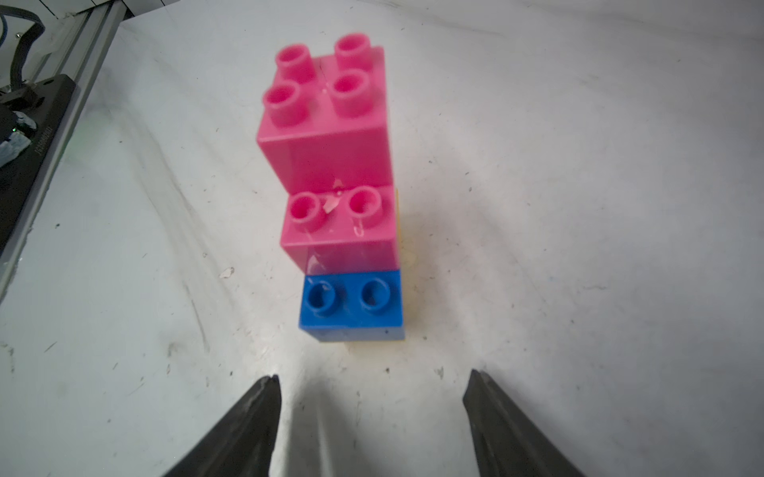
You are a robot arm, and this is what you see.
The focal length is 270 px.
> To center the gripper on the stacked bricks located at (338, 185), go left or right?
left
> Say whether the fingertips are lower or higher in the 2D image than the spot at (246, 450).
higher
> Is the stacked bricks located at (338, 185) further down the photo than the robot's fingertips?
no
